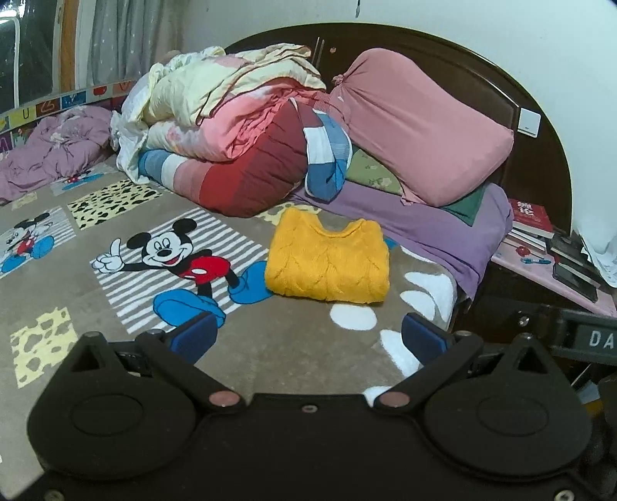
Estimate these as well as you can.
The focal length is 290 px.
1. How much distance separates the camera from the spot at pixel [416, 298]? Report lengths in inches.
The spot at pixel [416, 298] sits about 17.8 inches away.
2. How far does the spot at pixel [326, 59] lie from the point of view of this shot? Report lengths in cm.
Somewhere near 88.6 centimeters.
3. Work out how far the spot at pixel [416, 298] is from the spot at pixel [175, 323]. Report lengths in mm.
approx 380 millimeters
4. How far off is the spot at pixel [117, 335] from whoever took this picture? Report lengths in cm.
It's 33.4 centimeters away.
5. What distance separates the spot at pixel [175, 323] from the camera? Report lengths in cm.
Looks like 36.8 centimeters.
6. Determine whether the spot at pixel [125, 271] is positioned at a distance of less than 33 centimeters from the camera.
nope
